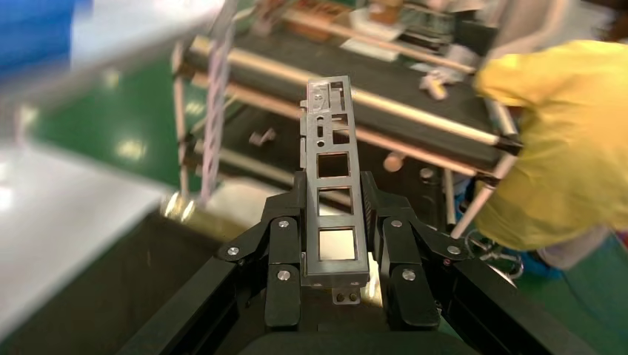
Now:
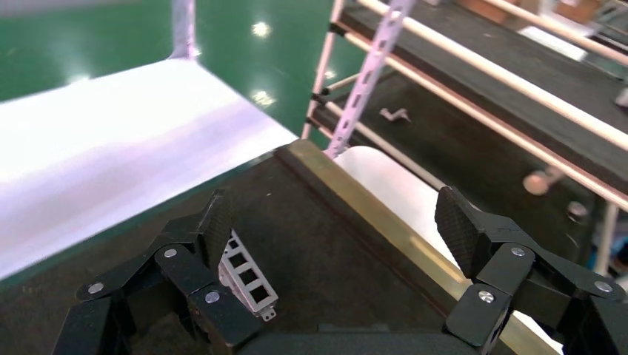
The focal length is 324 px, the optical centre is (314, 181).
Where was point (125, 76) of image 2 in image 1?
out of view
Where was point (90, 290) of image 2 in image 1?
on the gripper
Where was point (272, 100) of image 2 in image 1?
[137, 154]
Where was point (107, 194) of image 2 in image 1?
out of view
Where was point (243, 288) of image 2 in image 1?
hidden
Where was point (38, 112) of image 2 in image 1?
out of view
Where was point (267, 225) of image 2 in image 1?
[156, 286]
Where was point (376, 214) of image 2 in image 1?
hidden
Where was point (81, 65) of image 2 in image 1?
out of view
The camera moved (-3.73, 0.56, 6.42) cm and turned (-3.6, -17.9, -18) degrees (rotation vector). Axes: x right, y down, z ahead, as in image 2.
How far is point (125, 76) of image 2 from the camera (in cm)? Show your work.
Same point in image 1: out of view, so can't triangulate
Estimated depth ≈ 68.7 cm
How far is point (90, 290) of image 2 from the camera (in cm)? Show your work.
Same point in image 1: it moves with the camera, so can't triangulate
Estimated depth ≈ 9.1 cm
